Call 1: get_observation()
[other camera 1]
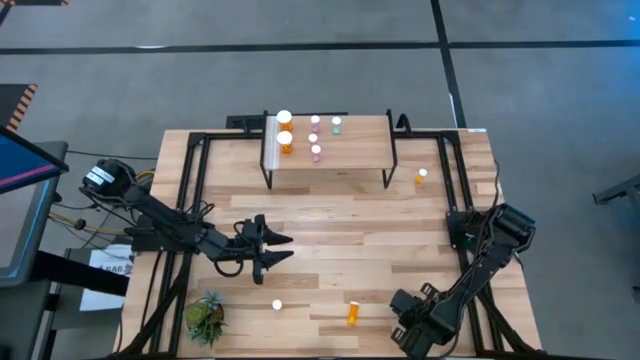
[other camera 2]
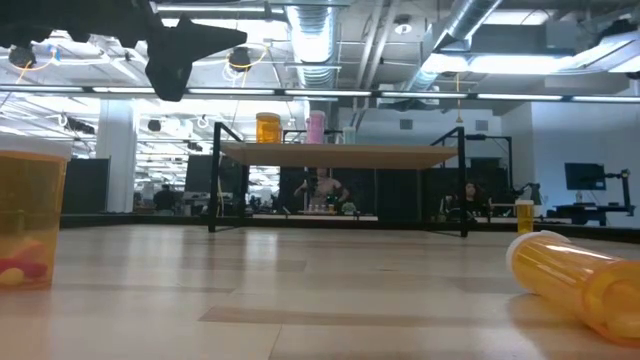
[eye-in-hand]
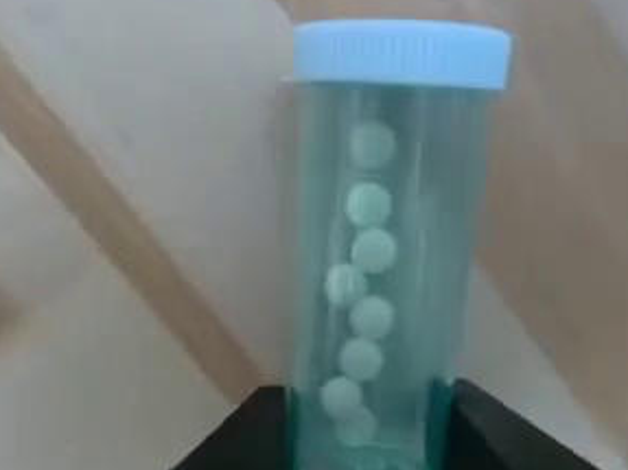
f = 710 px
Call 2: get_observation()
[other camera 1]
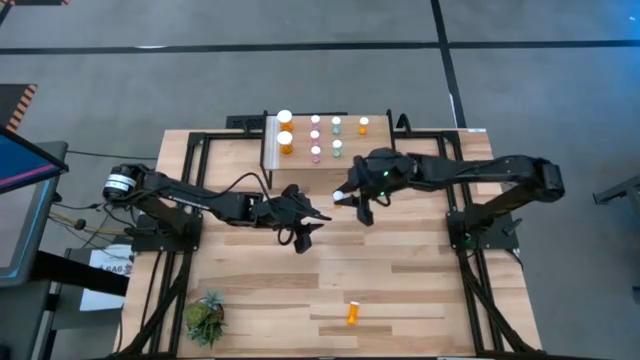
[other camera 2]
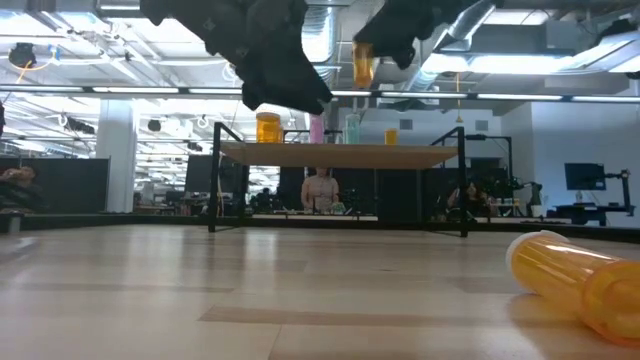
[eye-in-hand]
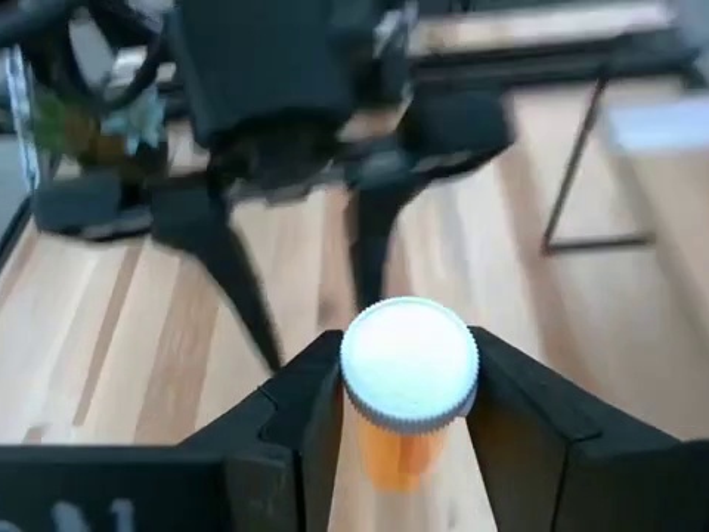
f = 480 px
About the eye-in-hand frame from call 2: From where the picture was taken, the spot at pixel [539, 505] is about 66 millimetres away.
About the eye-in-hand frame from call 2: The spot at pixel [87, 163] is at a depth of 481 millimetres.
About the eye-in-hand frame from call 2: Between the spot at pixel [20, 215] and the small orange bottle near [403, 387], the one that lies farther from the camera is the spot at pixel [20, 215].
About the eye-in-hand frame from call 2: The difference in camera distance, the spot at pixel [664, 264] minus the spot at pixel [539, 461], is 328 millimetres.
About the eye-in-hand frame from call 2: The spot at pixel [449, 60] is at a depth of 578 millimetres.
